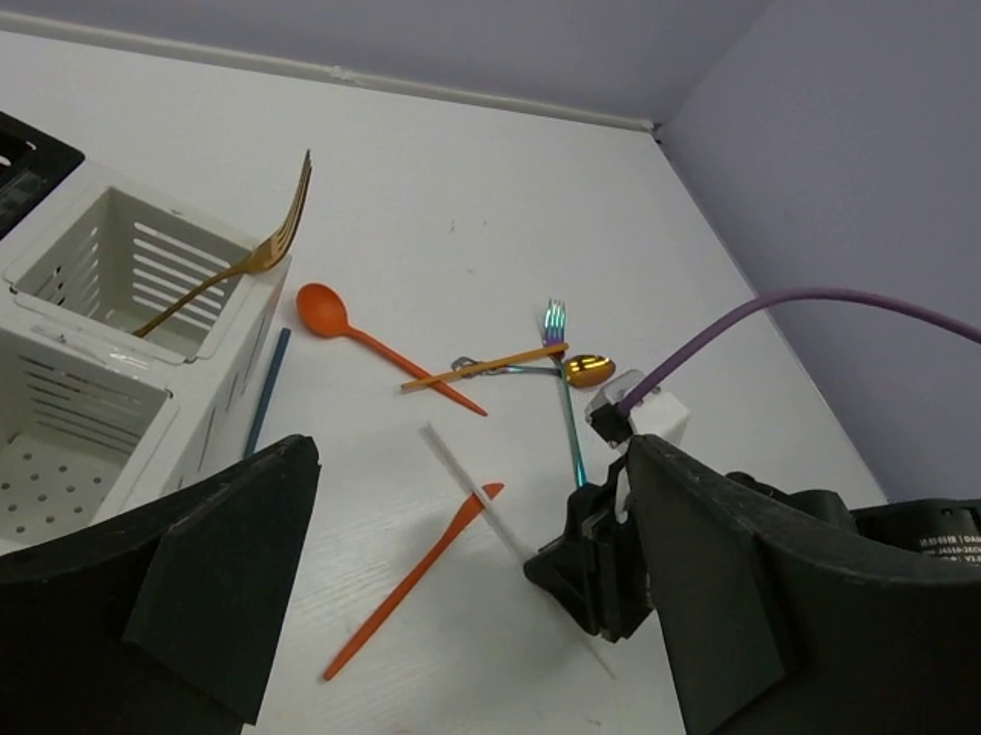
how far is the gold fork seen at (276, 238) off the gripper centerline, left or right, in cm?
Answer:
left by 10.2 centimetres
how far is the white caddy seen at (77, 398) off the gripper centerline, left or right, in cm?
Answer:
left by 18.7 centimetres
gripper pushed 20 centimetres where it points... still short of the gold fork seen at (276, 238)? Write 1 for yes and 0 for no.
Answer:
0
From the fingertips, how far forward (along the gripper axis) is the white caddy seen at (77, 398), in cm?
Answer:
8.4 centimetres
